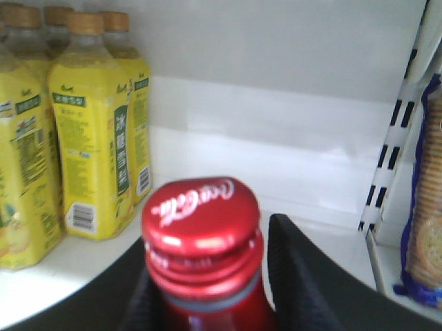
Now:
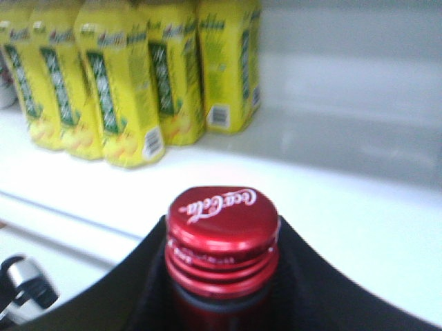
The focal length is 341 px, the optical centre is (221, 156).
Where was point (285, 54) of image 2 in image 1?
[181, 130]
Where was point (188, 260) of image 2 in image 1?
moved
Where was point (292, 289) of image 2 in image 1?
on the gripper
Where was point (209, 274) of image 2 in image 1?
moved
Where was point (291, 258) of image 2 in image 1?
on the gripper
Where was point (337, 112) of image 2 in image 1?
hidden
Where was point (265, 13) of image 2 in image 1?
[157, 79]
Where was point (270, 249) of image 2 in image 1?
on the gripper
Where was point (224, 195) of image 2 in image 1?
moved
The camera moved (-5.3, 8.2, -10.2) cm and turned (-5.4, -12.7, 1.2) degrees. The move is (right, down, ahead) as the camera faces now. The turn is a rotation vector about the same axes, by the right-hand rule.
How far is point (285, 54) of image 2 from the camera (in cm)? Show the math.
In image 1: (181, 130)
Lens distortion: small
Corrected for the turn = (181, 130) rotated by (5.4, 12.7, -1.2) degrees = (256, 97)
Disparity in y = 97 - 54 = 43 px
Pixels from centre = 97 - 156 = -59 px
Depth = (focal length · move down - pixels from centre · move ahead) / disparity = (341 · 8.2 - (-59) · (-10.2)) / 43 = (2796.2 - 601.8) / 43 = 2194.4 / 43 = 51.0 cm
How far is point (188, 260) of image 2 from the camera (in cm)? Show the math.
In image 1: it moved, so can't triangulate
Depth by eye ≈ 8.2 cm
